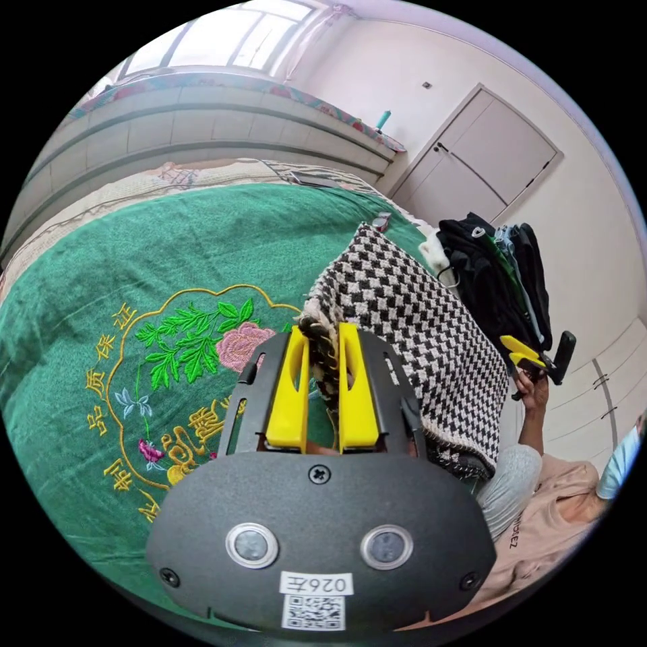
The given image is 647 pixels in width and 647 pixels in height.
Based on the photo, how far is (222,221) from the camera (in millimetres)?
243

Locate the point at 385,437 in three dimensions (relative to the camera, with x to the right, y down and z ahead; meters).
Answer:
(0.022, 0.041, 0.062)

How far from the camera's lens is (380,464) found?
1.90 inches

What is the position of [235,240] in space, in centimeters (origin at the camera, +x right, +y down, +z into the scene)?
(-13.5, -12.9, 24.6)

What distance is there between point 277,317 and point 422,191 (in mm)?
2292

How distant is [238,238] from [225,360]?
187 millimetres

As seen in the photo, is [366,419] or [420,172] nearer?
[366,419]

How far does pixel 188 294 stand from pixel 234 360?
9.7cm

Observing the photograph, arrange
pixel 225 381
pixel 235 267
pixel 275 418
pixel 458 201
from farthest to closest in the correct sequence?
pixel 458 201 → pixel 235 267 → pixel 225 381 → pixel 275 418

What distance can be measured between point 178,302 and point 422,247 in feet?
2.11

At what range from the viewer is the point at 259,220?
0.28 meters

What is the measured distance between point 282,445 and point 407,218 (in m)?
0.91

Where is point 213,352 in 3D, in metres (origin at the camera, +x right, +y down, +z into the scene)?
(-0.114, 0.025, 0.170)

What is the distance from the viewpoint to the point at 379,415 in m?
0.07

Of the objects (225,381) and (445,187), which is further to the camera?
(445,187)

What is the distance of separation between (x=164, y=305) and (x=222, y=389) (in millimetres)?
115

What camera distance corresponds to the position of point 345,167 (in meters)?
1.37

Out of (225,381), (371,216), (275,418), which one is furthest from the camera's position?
(371,216)

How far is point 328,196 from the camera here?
1.409 feet

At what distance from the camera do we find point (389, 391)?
0.257 ft

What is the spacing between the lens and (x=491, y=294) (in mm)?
389

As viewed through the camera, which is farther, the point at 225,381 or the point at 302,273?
the point at 302,273

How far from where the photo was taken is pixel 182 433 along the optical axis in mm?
123
